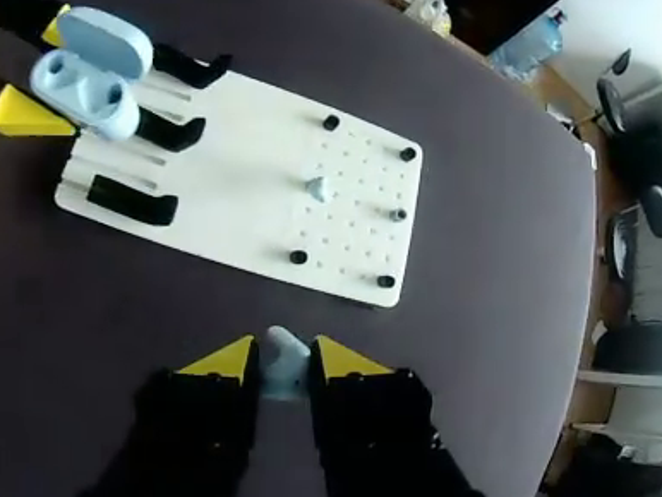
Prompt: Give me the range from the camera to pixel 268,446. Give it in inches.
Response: 10.6in

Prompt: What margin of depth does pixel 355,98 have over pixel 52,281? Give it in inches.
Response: 4.5in

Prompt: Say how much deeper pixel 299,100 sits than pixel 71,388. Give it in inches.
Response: 3.4in

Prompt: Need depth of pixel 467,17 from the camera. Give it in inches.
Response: 52.9in

